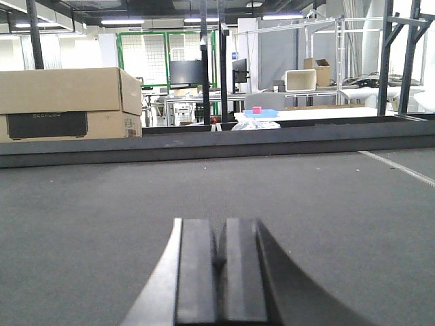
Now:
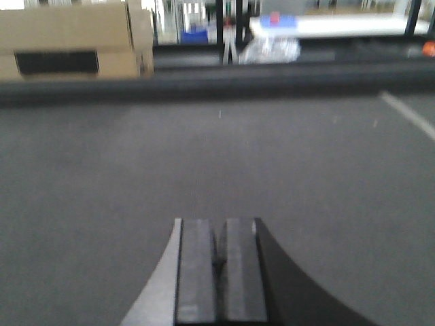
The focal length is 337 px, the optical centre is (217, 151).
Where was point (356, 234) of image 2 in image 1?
[350, 251]
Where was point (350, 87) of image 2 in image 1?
[330, 145]
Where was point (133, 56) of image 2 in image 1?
[122, 117]
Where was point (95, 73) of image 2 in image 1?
[84, 135]
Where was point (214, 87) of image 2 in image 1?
[199, 146]
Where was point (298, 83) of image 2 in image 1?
[280, 142]
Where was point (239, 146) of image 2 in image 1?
[224, 189]
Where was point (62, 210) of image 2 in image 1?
[30, 244]
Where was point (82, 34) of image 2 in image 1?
[74, 99]
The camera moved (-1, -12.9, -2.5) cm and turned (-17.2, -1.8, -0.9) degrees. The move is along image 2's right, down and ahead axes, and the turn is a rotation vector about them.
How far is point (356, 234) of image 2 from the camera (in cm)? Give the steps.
In image 1: (350, 251)
Lens distortion: small
With the camera's turn undone = (350, 251) rotated by (17.2, 1.8, 0.9) degrees = (356, 150)
Disparity in y = 150 − 234 = -84 px
Pixels from centre = 150 − 151 = -1 px
Depth = (focal length × move down − pixels from centre × move ahead) ÷ disparity = (337 × (-12.9) − (-1) × (-2.5)) ÷ (-84) = (-4347.3 − 2.5) ÷ (-84) = -4349.8 ÷ (-84) = 51.8 cm
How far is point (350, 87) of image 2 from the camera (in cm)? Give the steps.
In image 1: (330, 145)
Lens distortion: small
With the camera's turn undone = (330, 145) rotated by (17.2, 1.8, 0.9) degrees = (349, 41)
Disparity in y = 41 − 87 = -46 px
Pixels from centre = 41 − 151 = -110 px
Depth = (focal length × move down − pixels from centre × move ahead) ÷ disparity = (337 × (-12.9) − (-110) × (-2.5)) ÷ (-46) = (-4347.3 − 275) ÷ (-46) = -4622.3 ÷ (-46) = 100.5 cm
